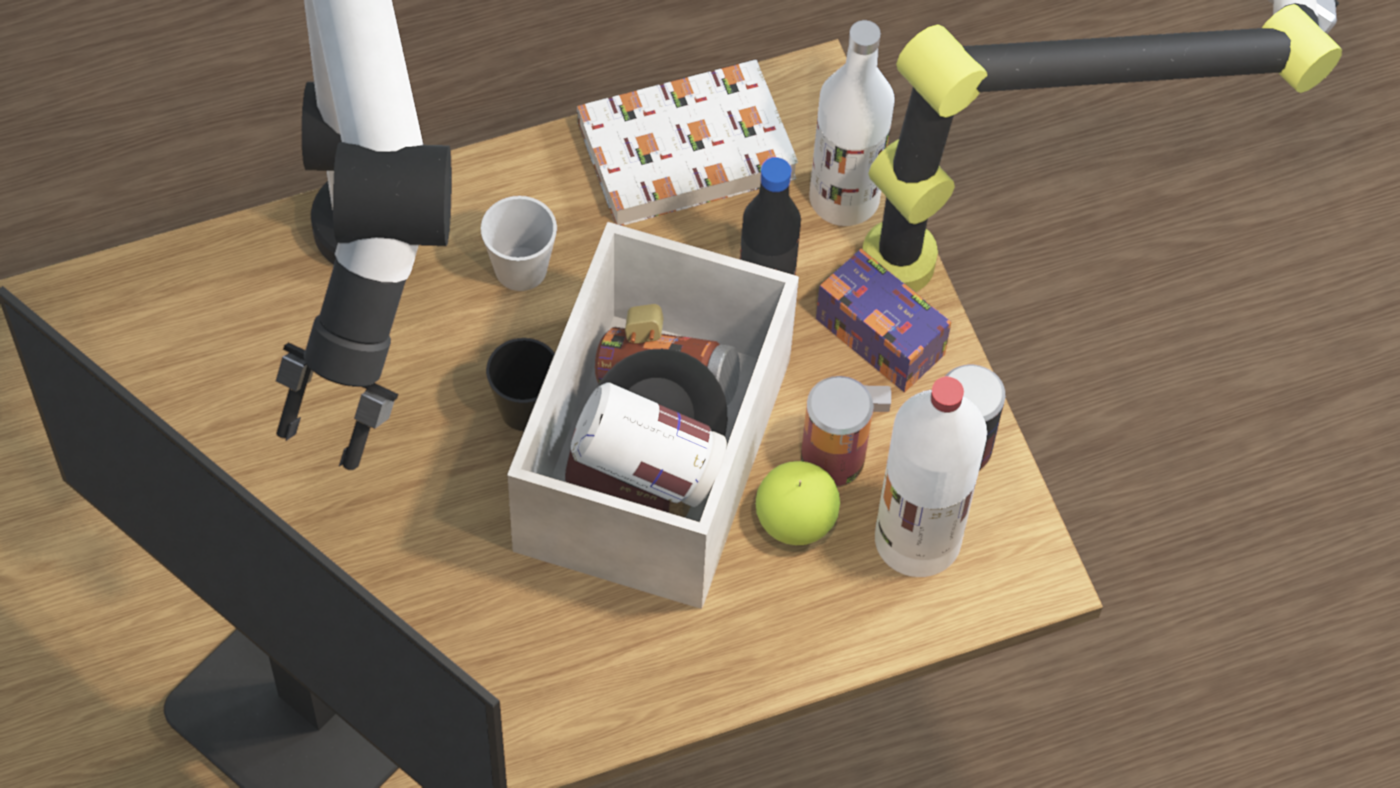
what depth is the jar @ <648, 445> at
Give it in m. Round it.
2.9 metres.
How far from the camera would you say the charger @ <644, 323> is? Give it in m. Round it.
3.0 metres.
How far does the bottle @ <851, 132> lie from the point of view of this shot? Give it in m. Round it.
3.1 metres.
What's the camera depth reading for the surface at <877, 712>? Give it in m. Round it.
3.8 metres.
